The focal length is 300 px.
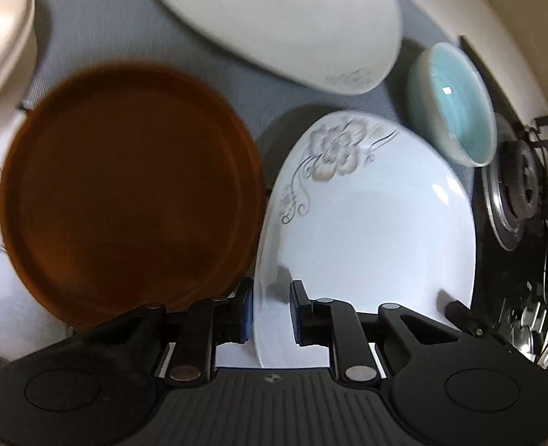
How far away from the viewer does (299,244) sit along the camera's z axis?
16.1 cm

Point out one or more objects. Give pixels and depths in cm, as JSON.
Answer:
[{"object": "grey mat", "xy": [117, 28], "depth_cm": 13.1}, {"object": "white floral plate", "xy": [369, 236], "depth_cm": 18.4}, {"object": "teal bowl", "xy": [453, 104], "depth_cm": 23.4}, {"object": "brown plate", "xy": [129, 192], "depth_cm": 13.9}]

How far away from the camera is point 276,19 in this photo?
161 millimetres

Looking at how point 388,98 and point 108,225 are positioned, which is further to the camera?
point 388,98

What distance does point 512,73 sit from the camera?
14.60 inches

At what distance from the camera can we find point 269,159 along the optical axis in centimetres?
17.1

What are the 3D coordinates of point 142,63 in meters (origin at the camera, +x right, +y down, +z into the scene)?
(-0.070, -0.084, 0.133)

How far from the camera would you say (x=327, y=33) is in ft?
0.57

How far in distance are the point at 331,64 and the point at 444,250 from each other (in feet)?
0.51

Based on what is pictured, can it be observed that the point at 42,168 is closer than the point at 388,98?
Yes

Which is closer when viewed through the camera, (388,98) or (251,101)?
(251,101)

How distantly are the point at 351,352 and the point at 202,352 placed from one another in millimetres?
38

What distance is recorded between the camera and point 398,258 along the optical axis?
19.4 centimetres

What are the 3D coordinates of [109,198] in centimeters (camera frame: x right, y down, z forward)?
(-8.3, -1.2, 13.4)

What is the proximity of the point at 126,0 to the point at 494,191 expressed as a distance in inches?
15.89

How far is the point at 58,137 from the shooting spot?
0.12 m

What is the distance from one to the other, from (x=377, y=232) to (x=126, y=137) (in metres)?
0.16

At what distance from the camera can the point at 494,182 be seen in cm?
29.1
